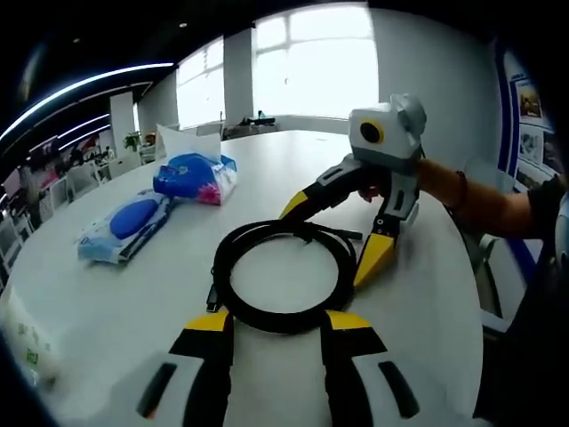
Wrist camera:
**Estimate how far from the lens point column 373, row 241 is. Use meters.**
I'd say 0.140 m.

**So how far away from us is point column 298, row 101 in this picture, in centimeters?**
Estimated at 203.4 cm.

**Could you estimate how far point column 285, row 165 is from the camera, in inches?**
It's about 18.8 in away.

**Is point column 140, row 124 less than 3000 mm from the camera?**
No

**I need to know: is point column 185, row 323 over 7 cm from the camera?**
Yes

